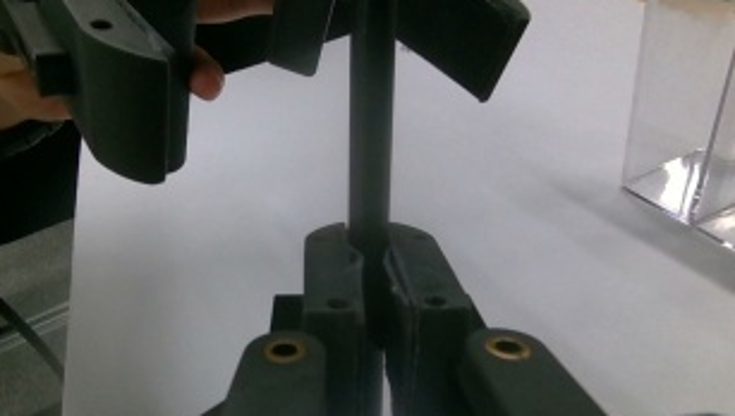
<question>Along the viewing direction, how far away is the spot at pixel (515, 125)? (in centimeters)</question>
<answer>34.6 centimeters.</answer>
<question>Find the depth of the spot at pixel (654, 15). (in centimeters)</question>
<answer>22.1 centimeters.</answer>
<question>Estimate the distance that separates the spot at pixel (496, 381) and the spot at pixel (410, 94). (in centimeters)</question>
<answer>36.7 centimeters.</answer>
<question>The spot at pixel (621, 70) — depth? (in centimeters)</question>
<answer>38.2 centimeters.</answer>
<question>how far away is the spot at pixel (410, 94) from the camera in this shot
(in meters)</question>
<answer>0.412 meters.</answer>
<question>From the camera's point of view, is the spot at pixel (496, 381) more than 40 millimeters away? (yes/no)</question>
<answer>Yes.</answer>
